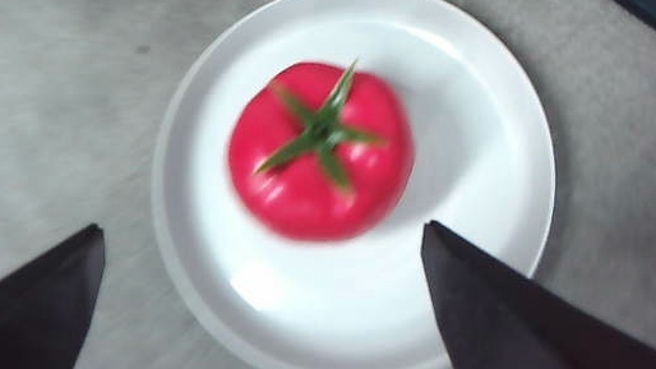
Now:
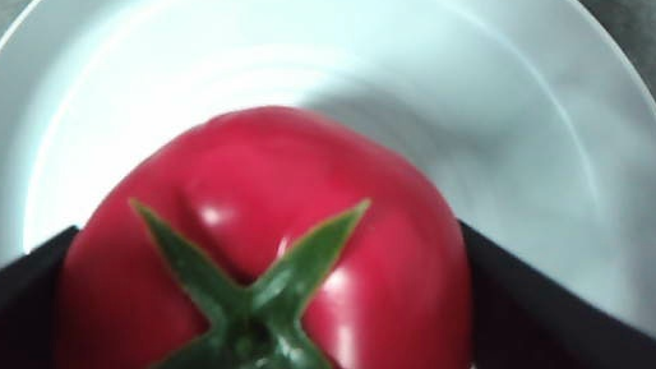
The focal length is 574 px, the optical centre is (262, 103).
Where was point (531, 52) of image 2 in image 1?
[467, 55]
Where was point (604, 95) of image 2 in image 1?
[502, 71]
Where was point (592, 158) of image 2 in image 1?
[503, 105]
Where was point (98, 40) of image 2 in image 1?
[243, 65]
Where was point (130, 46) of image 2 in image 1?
[260, 68]
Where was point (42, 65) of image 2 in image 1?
[214, 79]
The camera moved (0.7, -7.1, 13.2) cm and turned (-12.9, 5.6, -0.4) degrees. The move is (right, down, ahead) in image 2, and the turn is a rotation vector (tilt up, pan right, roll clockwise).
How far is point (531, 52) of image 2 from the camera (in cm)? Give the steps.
Same point in image 1: (467, 55)
Lens distortion: small
Corrected for the turn = (467, 55) rotated by (12.9, -5.6, 0.4) degrees = (414, -75)
Disparity in y = -75 - 52 = -127 px
Pixels from centre = -75 - 103 = -178 px
Depth = (focal length * move down - pixels from centre * move ahead) / disparity = (574 * (-7.1) - (-178) * 13.2) / (-127) = (-4075.4 - (-2349.6)) / (-127) = -1725.8 / (-127) = 13.6 cm
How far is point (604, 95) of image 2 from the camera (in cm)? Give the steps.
Same point in image 1: (502, 71)
Lens distortion: small
Corrected for the turn = (502, 71) rotated by (12.9, -5.6, 0.4) degrees = (447, -58)
Disparity in x = 447 - 604 = -157 px
Pixels from centre = 447 - 262 = 185 px
Depth = (focal length * move right - pixels from centre * move ahead) / disparity = (574 * 0.7 - 185 * 13.2) / (-157) = (401.8 - 2442) / (-157) = -2040.2 / (-157) = 13.0 cm
